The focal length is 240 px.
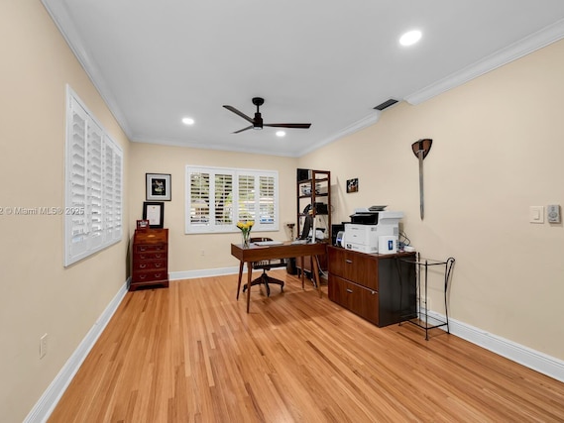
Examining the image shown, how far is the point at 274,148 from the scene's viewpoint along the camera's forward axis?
17.2 ft

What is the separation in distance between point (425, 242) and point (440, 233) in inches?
8.3

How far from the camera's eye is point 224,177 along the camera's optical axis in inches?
198

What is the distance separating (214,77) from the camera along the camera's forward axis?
2518mm

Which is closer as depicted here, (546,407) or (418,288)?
(546,407)

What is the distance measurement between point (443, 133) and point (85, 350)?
413 centimetres

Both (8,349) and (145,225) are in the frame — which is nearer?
(8,349)

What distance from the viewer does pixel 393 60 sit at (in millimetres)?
2322

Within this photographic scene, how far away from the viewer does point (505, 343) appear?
2.19 meters

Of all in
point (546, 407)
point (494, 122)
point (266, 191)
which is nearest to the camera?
point (546, 407)

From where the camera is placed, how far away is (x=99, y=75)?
2408 mm

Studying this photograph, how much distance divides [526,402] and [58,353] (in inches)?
127

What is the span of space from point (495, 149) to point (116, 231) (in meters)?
4.41

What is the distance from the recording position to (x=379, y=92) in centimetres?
294

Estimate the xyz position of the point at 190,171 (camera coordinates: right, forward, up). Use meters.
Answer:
(-1.80, 4.72, 0.78)

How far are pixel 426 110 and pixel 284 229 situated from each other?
360cm

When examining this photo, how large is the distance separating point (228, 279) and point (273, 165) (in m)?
2.64

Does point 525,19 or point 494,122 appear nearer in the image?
point 525,19

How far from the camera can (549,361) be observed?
76.4 inches

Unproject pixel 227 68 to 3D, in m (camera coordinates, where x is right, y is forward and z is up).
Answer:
(-0.54, 2.37, 1.40)

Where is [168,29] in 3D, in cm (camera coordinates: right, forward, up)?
(-88, 185, 141)

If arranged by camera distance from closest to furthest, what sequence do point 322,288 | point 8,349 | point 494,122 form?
1. point 8,349
2. point 494,122
3. point 322,288

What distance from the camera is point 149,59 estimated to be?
7.28 ft
